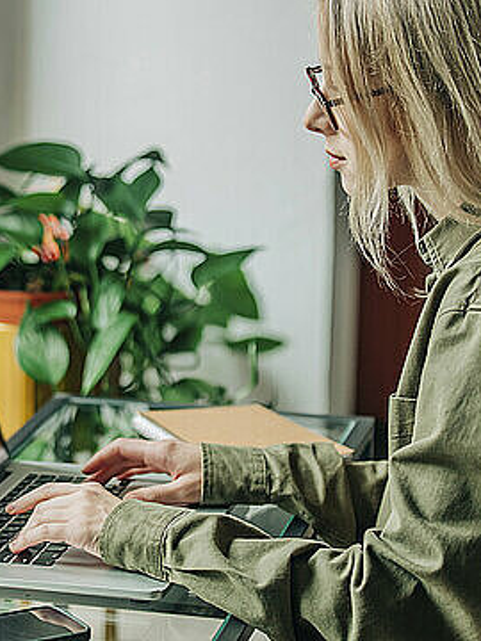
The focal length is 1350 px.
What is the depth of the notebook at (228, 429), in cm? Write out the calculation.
Endpoints: (134, 430), (348, 447)
True size ≈ 27.7 cm
Size in pixels = √((348 − 134)² + (447 − 430)²) = 215 px
Depth = focal length × true size ÷ size in pixels = 1350 × 27.7 ÷ 215 = 173.9 cm
